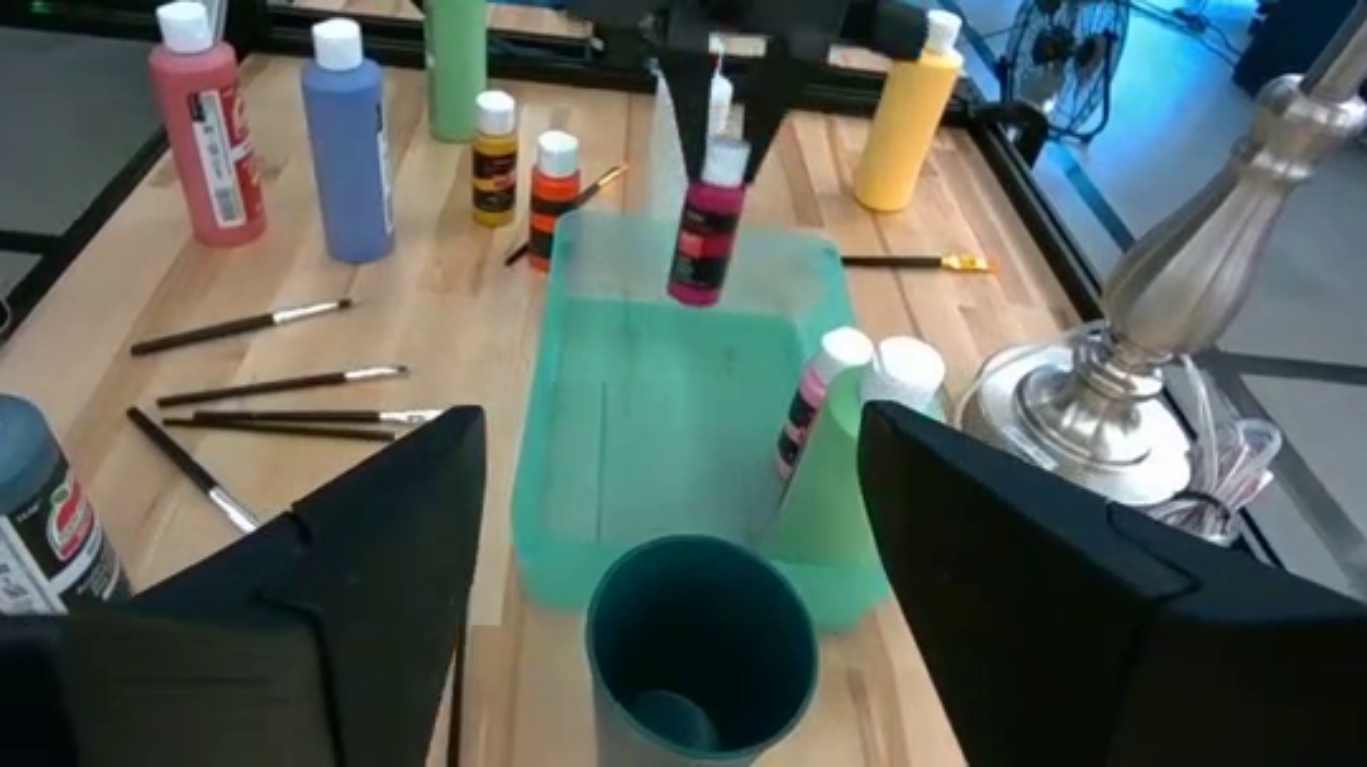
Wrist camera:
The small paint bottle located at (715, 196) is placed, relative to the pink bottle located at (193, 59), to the right in this shot.
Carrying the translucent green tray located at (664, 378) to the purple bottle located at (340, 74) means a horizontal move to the left in the frame.
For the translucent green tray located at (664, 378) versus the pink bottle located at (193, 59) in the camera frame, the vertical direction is down.
